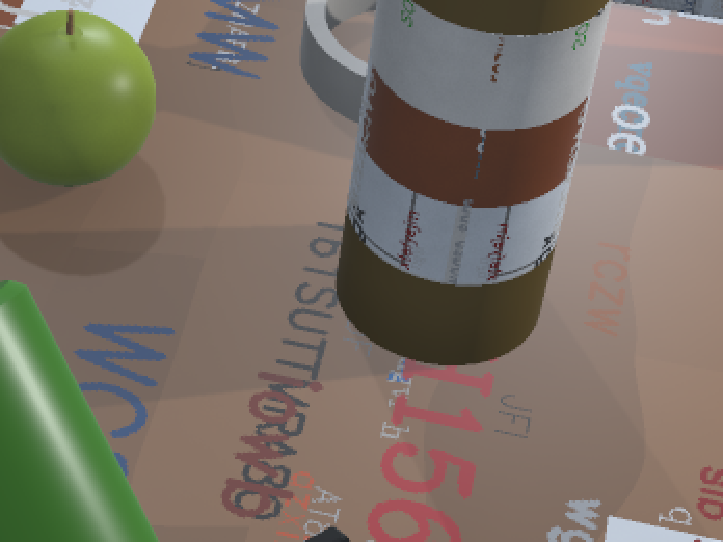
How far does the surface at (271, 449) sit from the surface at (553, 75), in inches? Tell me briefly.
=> roughly 6.4 inches
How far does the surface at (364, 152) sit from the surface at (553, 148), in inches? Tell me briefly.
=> roughly 2.6 inches
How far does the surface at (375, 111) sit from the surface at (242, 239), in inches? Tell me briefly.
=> roughly 4.3 inches
